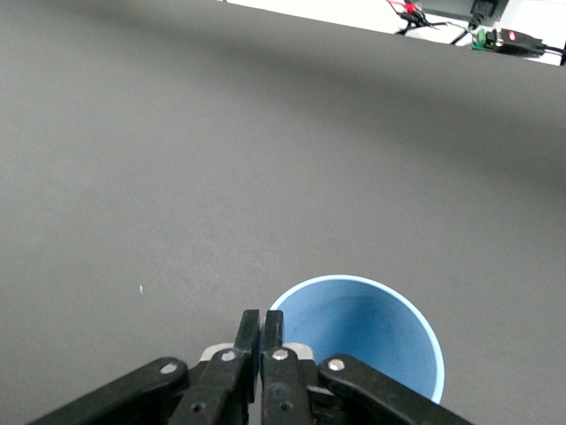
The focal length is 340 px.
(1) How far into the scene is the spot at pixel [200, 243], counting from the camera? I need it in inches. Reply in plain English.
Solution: Seen from the camera, the spot at pixel [200, 243] lies at a depth of 13.9 in.
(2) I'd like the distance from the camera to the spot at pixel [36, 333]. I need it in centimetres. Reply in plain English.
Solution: Seen from the camera, the spot at pixel [36, 333] lies at a depth of 32.0 cm.
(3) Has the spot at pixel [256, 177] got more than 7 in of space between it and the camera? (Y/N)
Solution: Y
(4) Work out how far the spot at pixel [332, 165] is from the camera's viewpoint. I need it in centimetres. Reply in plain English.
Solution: The camera is separated from the spot at pixel [332, 165] by 38.7 cm.
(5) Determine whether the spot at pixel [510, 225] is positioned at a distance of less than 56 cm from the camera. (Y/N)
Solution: Y
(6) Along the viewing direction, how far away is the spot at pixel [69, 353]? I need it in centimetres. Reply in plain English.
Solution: The estimated depth of the spot at pixel [69, 353] from the camera is 30.7 cm.
